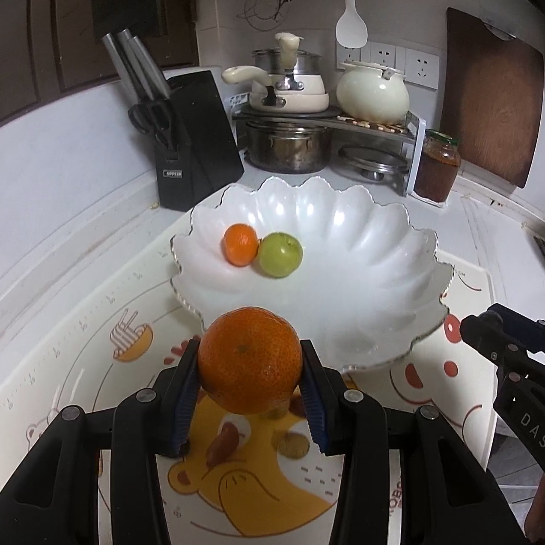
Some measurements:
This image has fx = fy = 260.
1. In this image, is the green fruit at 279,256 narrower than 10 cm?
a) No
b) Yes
b
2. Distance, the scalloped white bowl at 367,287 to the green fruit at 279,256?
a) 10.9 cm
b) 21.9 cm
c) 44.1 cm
a
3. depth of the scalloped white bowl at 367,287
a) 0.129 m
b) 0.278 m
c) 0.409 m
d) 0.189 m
b
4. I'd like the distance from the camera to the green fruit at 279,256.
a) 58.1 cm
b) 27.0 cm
b
